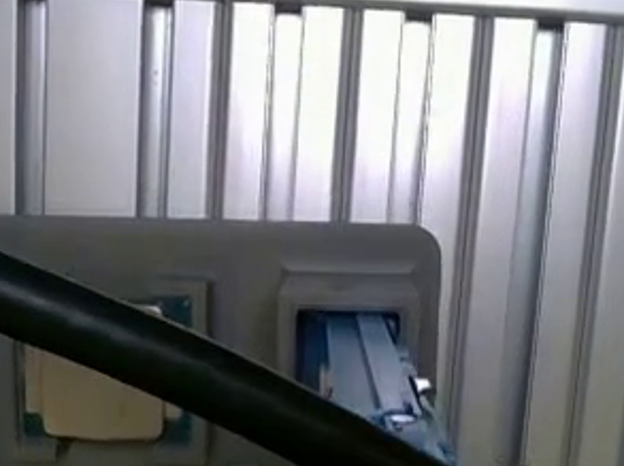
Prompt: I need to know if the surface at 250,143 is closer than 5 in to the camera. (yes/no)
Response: No

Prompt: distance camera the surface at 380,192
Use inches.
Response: About 10.4 in

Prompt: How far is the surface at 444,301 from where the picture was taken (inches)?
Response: About 10.5 in

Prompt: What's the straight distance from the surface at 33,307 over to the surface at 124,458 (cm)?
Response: About 21.1 cm

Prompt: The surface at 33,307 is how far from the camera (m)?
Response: About 0.067 m

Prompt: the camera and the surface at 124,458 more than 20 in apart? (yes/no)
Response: No

